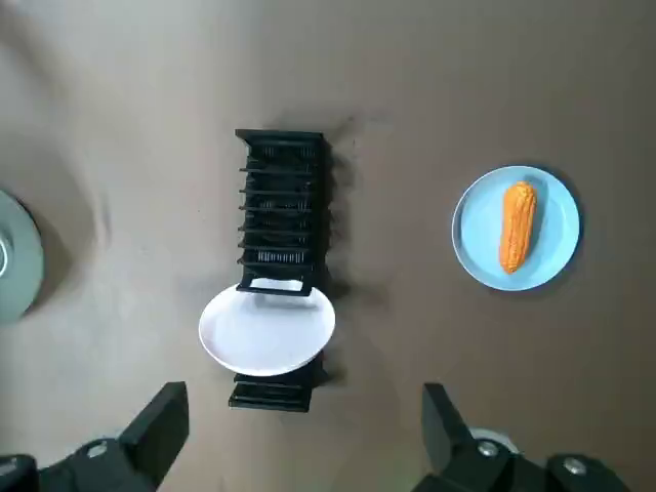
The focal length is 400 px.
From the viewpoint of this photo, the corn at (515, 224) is 56.0 centimeters away.
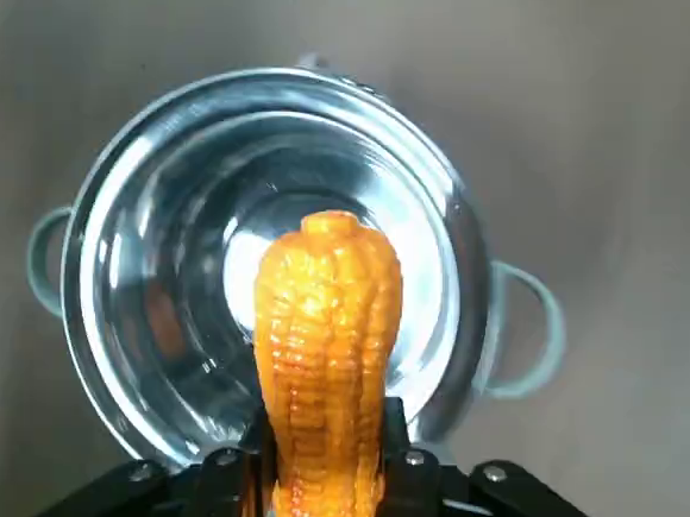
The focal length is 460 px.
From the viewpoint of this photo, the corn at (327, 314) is 11.2 centimeters away.
